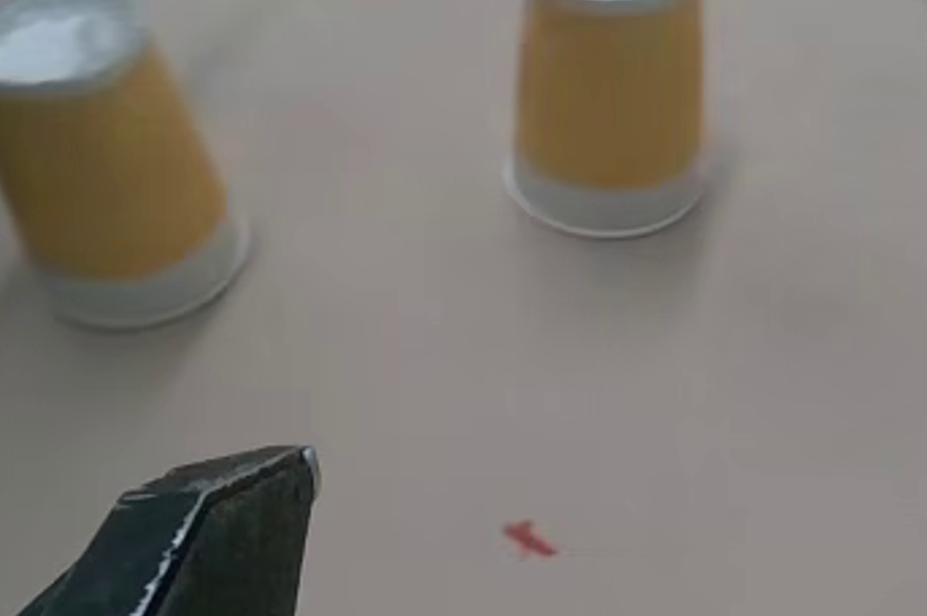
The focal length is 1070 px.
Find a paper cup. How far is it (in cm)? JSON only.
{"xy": [101, 163], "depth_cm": 30.0}
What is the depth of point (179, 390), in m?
0.328
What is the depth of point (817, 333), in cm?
34.2
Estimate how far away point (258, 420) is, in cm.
32.2
